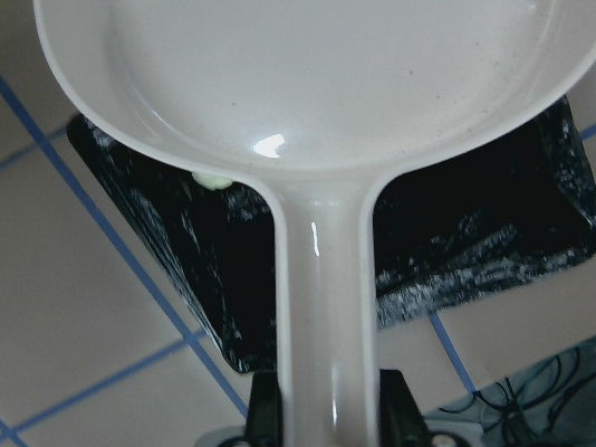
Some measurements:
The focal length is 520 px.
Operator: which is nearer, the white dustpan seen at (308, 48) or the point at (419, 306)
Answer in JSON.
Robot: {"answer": "white dustpan seen at (308, 48)"}
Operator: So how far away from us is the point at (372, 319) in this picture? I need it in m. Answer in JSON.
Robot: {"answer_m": 0.151}
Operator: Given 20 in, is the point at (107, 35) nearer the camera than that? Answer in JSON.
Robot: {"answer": true}
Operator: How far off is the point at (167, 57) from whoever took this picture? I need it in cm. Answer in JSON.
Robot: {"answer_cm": 22.6}
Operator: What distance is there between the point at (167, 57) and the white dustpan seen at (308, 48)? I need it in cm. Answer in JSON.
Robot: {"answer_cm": 6.2}
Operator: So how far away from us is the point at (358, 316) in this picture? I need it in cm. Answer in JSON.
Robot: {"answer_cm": 15.1}
